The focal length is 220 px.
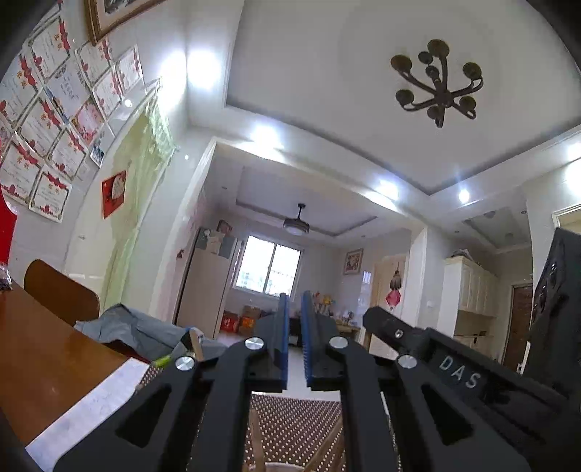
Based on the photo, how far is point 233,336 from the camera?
153.40 inches

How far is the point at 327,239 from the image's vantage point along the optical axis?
5174 millimetres

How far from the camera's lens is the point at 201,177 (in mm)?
2241

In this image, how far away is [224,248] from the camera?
3556 millimetres

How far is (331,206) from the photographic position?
383.8 centimetres

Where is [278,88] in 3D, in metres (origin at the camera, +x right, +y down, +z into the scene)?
(-0.130, -1.405, 1.693)

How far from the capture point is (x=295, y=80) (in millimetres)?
1555

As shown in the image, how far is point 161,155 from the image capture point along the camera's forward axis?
1.782m

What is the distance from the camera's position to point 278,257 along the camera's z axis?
5141mm

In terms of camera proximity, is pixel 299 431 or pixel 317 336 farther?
pixel 299 431

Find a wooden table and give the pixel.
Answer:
(47, 356)

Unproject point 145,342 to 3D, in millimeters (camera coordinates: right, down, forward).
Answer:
(-415, 283, 485)

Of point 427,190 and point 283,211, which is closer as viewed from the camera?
point 427,190

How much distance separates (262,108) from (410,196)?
7.009 ft

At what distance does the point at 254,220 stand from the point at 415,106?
4369 millimetres

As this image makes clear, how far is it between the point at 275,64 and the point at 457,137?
70.48 inches

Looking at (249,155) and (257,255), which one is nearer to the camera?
(249,155)

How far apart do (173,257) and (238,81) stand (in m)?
1.883
